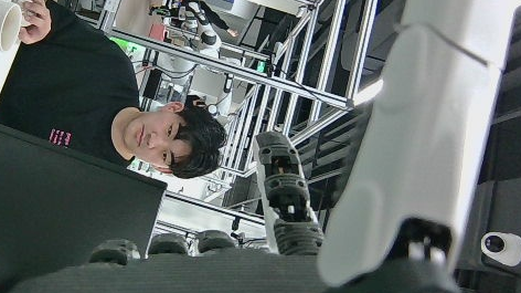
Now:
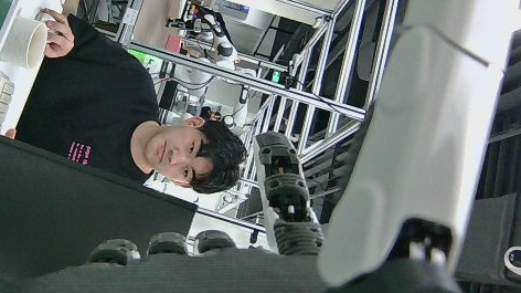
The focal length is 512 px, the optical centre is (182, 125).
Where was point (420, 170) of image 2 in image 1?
moved
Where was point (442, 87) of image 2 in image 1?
moved
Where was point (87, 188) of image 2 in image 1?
[56, 167]
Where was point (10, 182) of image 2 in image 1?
out of view
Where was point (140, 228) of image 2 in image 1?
[111, 207]
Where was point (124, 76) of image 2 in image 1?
[103, 62]
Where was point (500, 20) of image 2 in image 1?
moved
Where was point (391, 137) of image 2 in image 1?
moved
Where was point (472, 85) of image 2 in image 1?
moved
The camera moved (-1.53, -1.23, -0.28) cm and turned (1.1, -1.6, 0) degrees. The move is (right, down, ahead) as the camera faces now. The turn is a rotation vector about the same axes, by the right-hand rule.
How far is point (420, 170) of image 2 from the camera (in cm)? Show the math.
Same point in image 1: it moved, so can't triangulate
Depth by eye ≈ 9.1 cm
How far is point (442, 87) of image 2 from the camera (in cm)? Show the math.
Same point in image 1: it moved, so can't triangulate
Depth by eye ≈ 9.1 cm
